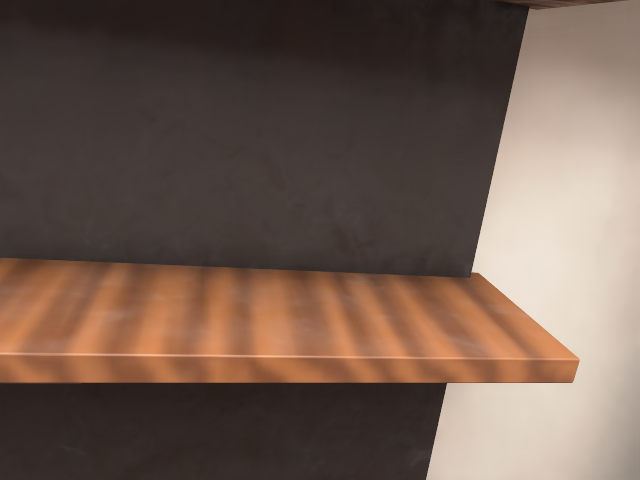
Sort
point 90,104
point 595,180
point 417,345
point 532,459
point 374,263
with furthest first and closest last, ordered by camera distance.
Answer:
1. point 532,459
2. point 595,180
3. point 374,263
4. point 90,104
5. point 417,345

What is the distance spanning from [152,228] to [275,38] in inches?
8.73

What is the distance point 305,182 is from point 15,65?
0.283 meters

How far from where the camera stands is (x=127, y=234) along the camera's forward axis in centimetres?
56.0

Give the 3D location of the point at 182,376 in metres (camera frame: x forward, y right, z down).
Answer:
(0.422, -0.104, 0.103)

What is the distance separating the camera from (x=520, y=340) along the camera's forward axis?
0.509 meters

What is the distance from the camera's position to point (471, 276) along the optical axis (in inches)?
25.81

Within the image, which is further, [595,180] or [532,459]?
[532,459]

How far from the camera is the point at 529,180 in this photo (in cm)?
73.5

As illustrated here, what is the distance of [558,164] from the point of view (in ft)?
2.412

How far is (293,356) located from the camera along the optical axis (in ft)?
1.426

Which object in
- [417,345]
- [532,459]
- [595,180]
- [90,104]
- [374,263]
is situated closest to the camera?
[417,345]

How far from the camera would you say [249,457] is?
0.676 m

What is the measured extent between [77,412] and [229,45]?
16.68 inches

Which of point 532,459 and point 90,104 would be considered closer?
point 90,104

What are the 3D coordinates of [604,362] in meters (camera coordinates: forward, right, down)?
(0.861, 0.439, 0.189)

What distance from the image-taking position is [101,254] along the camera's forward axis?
562 mm

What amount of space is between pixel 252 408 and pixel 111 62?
0.403 meters

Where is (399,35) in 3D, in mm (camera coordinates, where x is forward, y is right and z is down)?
(545, 78, -200)

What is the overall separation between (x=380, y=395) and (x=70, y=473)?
0.369 metres

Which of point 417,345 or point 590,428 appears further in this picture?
point 590,428

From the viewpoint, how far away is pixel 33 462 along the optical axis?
62.4cm

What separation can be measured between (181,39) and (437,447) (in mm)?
681
